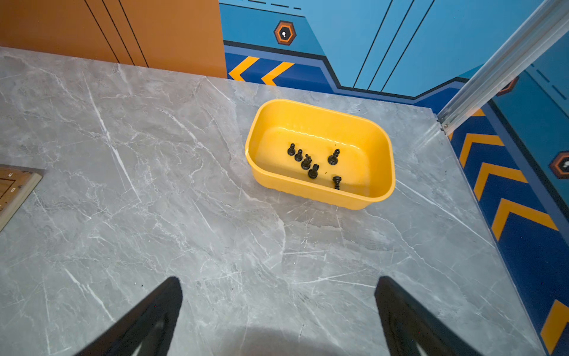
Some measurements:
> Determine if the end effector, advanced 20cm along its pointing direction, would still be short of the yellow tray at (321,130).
Yes.
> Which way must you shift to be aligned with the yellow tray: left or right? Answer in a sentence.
With respect to the fingers, the yellow tray is located on the right.
